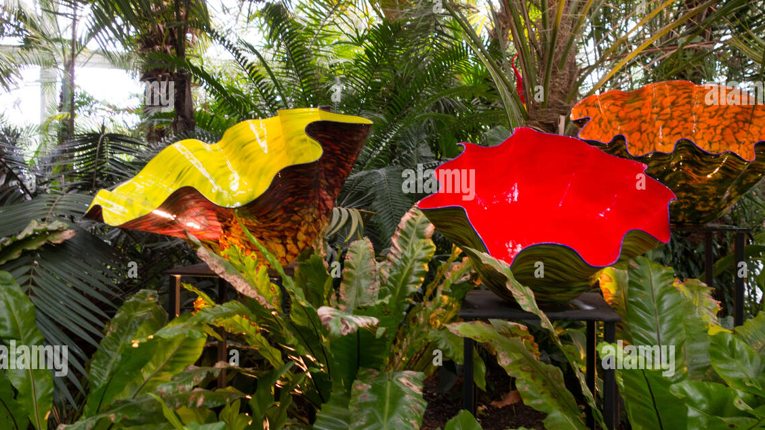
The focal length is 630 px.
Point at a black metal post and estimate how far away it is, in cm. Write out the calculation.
Position in the image: (610, 384)
Edge pixels: (608, 321), (612, 429)
Span in the image = sqrt((612 - 608)**2 + (429 - 321)**2) = 108 px
Actual span ~ 27.5 cm
Distance from the camera = focal length * actual span / span in the image = 630 * 27.5 / 108 = 160.4 cm
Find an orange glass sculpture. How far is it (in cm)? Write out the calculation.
Position in the image: (244, 183)
Edge pixels: (88, 217), (358, 154)
Span in the image = sqrt((358 - 88)**2 + (217 - 154)**2) = 277 px
Actual span ~ 85.5 cm
Distance from the camera = focal length * actual span / span in the image = 630 * 85.5 / 277 = 194.5 cm
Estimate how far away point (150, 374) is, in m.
1.789
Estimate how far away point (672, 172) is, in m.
2.084
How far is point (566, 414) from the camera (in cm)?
162.5
